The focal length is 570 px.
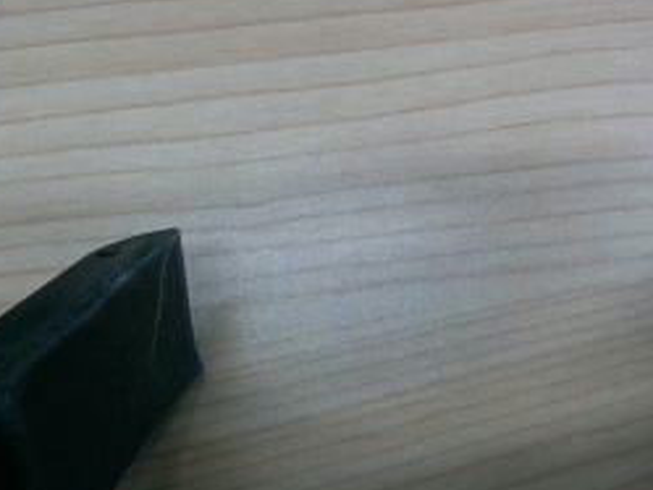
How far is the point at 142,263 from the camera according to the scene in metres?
0.08

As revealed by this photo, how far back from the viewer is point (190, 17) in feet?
0.46

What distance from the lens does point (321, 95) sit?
0.412 feet

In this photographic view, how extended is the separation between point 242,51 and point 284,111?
0.02m

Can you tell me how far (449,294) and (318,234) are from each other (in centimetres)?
2.8

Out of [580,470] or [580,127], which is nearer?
[580,470]

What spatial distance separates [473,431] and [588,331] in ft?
0.09

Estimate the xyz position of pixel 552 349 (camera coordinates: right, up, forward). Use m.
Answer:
(0.040, -0.019, 0.097)

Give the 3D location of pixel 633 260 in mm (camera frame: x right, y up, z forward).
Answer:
(58, -3, 101)

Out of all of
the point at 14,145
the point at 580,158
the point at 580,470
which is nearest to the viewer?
the point at 580,470

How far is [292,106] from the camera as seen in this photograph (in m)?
0.13

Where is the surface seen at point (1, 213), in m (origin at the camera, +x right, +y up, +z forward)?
(-0.064, 0.006, 0.125)

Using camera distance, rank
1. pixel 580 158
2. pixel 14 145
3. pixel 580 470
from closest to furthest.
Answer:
pixel 580 470, pixel 580 158, pixel 14 145

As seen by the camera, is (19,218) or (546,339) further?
(19,218)

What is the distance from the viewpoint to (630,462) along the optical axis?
8.8cm

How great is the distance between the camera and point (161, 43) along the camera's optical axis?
13.8 centimetres

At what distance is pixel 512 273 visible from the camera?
104mm

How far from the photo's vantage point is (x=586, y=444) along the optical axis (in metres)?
0.09

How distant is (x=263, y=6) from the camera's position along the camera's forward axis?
138 mm

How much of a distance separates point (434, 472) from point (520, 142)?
67 millimetres
